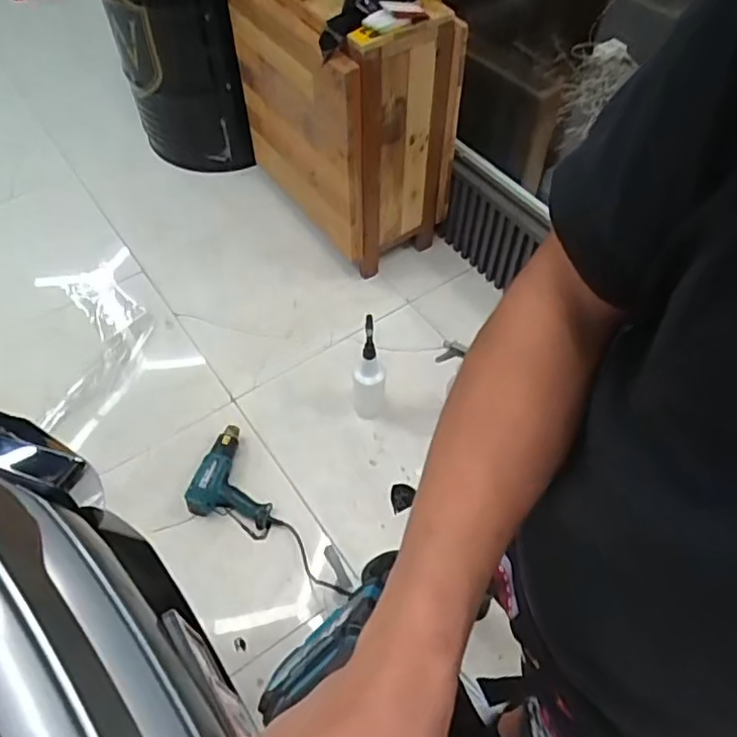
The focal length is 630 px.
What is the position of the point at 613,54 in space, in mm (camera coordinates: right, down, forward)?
(788, -1012, 2013)

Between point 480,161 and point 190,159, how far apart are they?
109.7 cm

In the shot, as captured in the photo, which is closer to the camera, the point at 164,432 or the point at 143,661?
the point at 143,661

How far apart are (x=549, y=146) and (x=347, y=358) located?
870mm

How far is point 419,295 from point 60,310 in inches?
44.77

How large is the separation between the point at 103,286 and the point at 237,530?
1.04 m

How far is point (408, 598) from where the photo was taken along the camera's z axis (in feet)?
1.07

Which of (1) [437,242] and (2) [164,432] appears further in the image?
(1) [437,242]

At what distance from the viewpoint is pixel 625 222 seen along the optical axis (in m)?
0.31

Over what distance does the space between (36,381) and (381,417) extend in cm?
117.6

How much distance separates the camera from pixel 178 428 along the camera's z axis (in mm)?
1714

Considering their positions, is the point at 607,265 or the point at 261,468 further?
the point at 261,468

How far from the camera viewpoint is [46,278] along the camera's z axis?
191.5 centimetres

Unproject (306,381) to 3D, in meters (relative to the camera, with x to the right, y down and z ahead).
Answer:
(-0.177, 0.036, 1.786)

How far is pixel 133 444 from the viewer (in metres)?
1.65

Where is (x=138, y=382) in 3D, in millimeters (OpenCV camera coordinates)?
(-648, 38, 1765)

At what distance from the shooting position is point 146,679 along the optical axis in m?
0.51

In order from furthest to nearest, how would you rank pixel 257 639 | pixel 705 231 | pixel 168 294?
pixel 168 294, pixel 257 639, pixel 705 231

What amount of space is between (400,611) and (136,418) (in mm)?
1505

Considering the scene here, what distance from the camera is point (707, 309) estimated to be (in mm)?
242

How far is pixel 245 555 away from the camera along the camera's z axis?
1.47 m

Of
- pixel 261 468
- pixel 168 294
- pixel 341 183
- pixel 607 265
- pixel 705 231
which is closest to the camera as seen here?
pixel 705 231

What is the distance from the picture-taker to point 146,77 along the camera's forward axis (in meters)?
2.05
